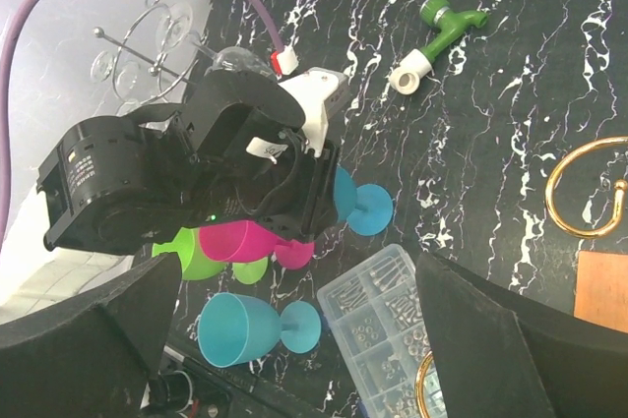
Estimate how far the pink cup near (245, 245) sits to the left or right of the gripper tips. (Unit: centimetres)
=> left by 6.5
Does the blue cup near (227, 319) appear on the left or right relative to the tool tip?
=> left
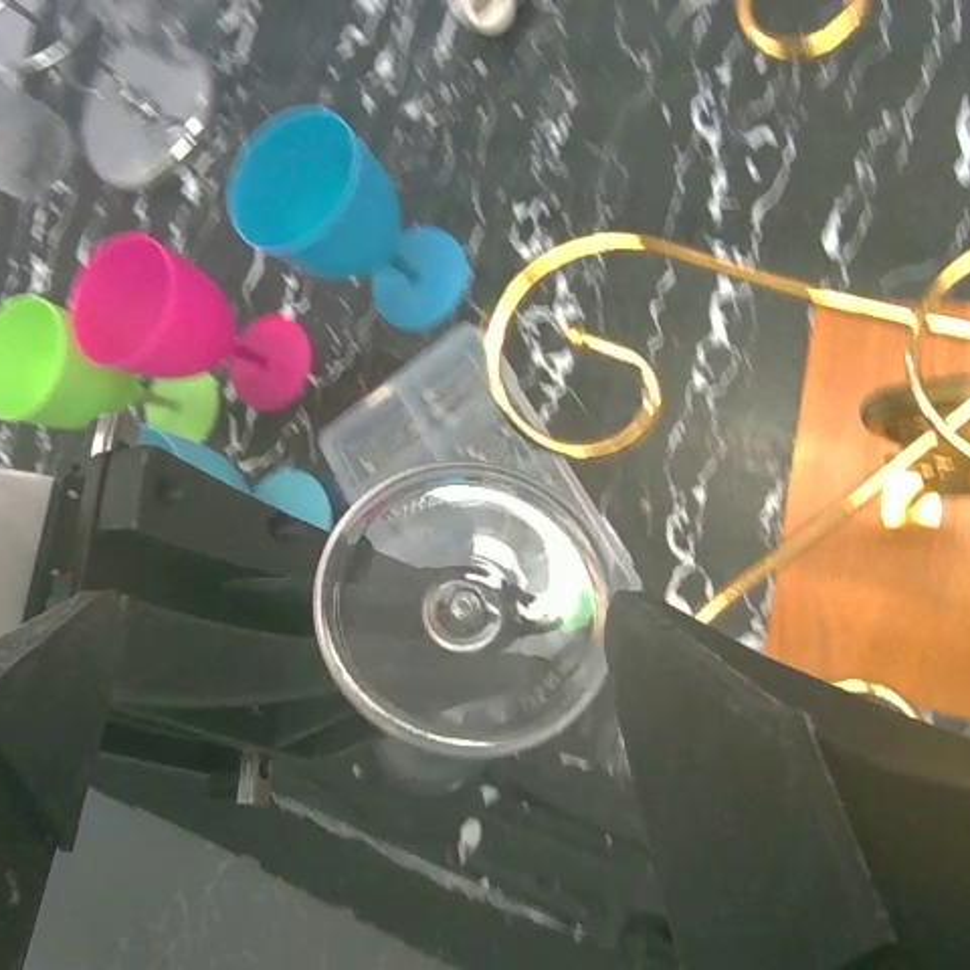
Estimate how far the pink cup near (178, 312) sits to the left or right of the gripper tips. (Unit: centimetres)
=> left by 11.0
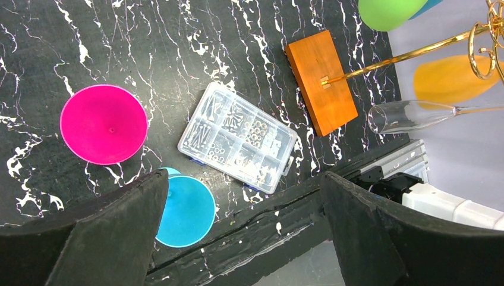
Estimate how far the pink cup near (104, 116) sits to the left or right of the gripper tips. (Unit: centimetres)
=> left by 18.3
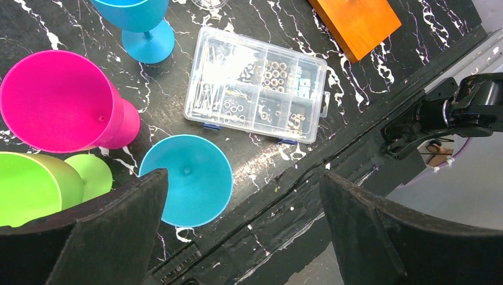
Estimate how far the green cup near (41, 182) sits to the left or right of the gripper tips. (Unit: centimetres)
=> left by 18.8
